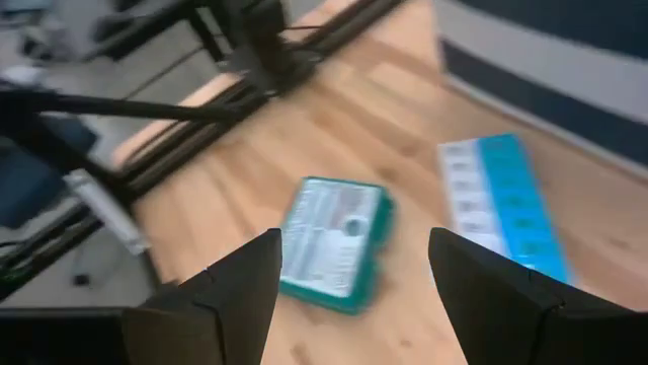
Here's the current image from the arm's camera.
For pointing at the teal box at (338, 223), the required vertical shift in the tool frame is down.
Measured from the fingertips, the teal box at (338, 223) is 26.6 centimeters away.
